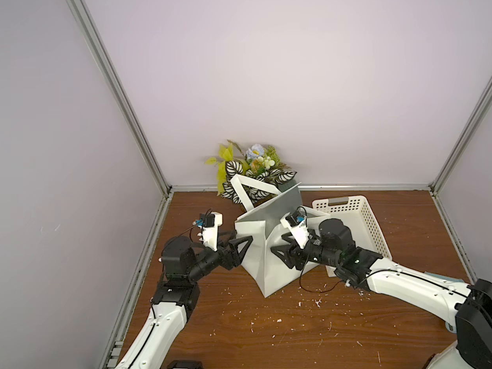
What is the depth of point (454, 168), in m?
1.143
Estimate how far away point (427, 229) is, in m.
1.096
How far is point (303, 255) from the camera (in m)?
0.715
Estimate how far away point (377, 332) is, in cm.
84.9
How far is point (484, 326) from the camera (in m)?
0.432
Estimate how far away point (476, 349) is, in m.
0.444
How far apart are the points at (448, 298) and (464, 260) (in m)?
0.709
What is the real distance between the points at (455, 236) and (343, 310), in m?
0.583
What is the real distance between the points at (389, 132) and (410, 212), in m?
0.338
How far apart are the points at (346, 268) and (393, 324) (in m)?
0.384
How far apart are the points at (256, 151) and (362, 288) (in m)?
0.580
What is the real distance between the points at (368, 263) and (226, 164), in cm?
53.6
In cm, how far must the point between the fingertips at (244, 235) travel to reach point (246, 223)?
4.0
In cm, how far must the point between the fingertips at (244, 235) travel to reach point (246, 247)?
4.9
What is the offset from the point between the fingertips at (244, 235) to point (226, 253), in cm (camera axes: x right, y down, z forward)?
-3.2, 3.5, -9.0
